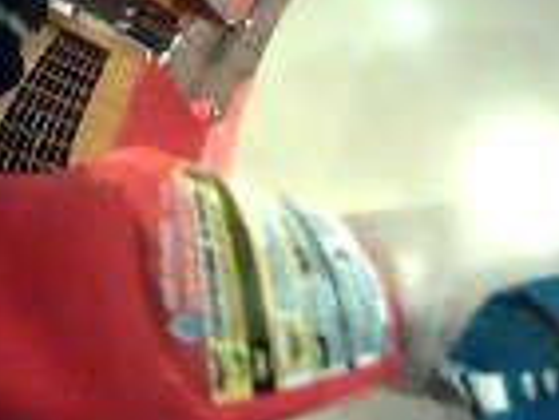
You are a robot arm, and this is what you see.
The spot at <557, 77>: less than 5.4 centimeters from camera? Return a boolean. false
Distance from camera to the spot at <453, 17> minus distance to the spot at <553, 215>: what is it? 4.9 centimeters
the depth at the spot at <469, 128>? 14.4 centimeters
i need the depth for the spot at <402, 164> 18.0 centimeters
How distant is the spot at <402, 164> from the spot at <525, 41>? 10.7 centimeters
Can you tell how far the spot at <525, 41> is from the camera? 11.6 centimeters
